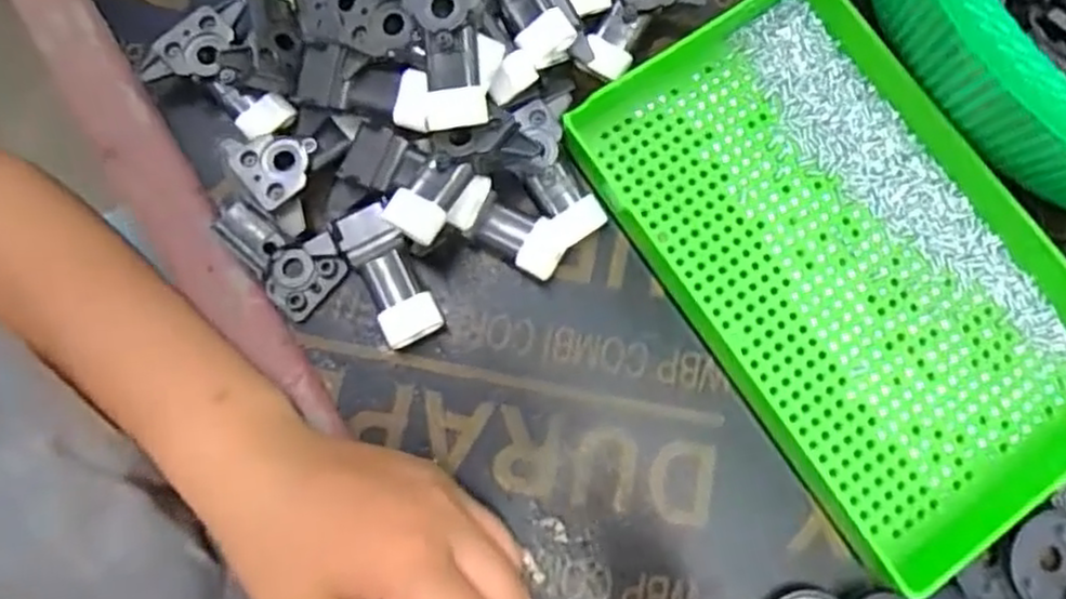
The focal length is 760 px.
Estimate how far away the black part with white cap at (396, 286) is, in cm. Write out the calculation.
Endpoints: (356, 212), (421, 341)
Real span ~ 6.6 cm
Apparent span = sqrt((421 - 356)**2 + (341 - 212)**2) = 144 px
Depth = focal length * real span / apparent span = 760 * 6.6 / 144 = 34.8 cm
